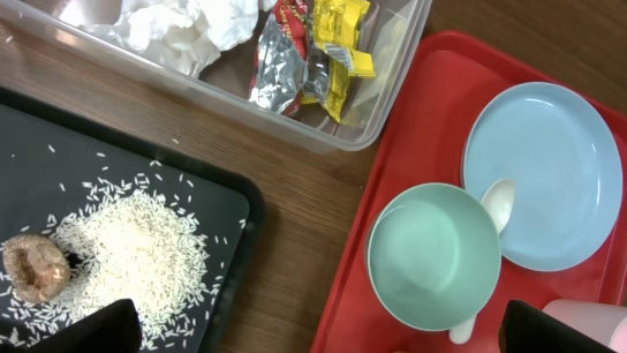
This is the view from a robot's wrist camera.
Input: In a photo editor, should I drag the tissue near (188, 20) right or left to bring it horizontally closer to the brown food scrap near (37, 265)?
Output: left
Input: If the image were mirrored left-to-right, which side would the tissue near (188, 20) be on relative to the brown food scrap near (37, 265), right or left?
Output: left
Input: In a left-to-right scan of the image, is the black tray near (8, 124) met before or after the midpoint?
Output: before
Input: If a gradient fades the image to black at its top edge, which of the tissue near (188, 20) or the brown food scrap near (37, 265) would be dimmed more?
Output: the tissue
